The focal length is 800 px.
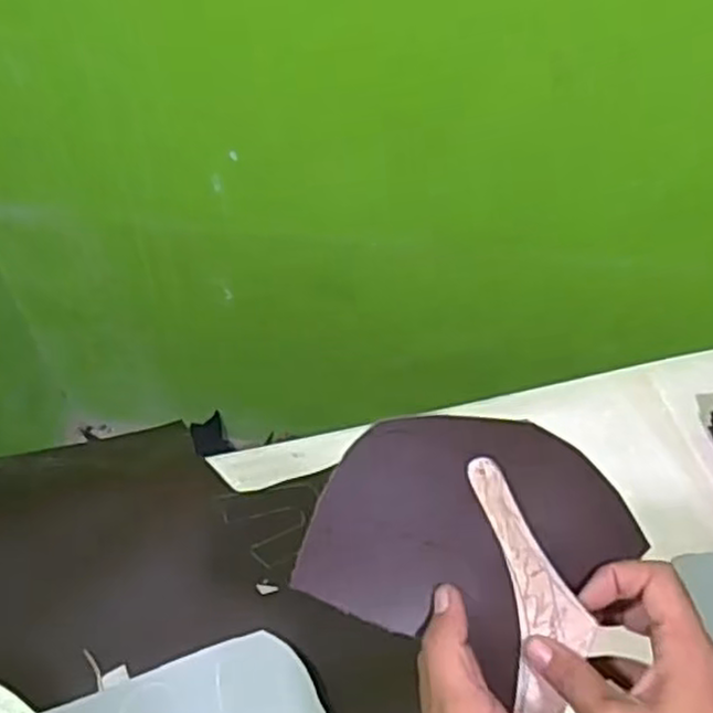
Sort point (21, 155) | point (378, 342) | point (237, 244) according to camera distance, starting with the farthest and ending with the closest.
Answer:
1. point (378, 342)
2. point (237, 244)
3. point (21, 155)

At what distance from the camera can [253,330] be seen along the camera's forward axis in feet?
4.674

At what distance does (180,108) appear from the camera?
1.050 meters

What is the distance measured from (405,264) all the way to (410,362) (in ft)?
0.796

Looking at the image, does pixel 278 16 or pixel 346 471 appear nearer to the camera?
pixel 346 471

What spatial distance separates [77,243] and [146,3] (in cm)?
45.7

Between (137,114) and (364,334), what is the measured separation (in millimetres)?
534

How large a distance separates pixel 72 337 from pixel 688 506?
1111 mm

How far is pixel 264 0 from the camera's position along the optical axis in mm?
967

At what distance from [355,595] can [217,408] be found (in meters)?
1.201

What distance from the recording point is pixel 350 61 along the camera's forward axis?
1026mm

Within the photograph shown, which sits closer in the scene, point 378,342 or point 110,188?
point 110,188

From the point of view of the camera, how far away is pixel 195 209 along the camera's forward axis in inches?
47.21

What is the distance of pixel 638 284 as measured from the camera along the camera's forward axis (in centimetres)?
124.9

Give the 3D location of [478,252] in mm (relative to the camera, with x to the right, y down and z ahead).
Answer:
(180, -154, 1207)

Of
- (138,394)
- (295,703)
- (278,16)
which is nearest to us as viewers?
(295,703)

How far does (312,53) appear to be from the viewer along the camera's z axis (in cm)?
101.9

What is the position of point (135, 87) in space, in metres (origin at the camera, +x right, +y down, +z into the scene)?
(-0.285, -0.344, 1.031)

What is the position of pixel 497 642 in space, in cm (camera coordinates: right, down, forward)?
(7.6, 15.6, 43.1)

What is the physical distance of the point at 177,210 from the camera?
1.208 metres

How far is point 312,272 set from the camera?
1.296m

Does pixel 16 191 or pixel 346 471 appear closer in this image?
pixel 346 471

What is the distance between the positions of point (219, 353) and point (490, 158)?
2.127 feet
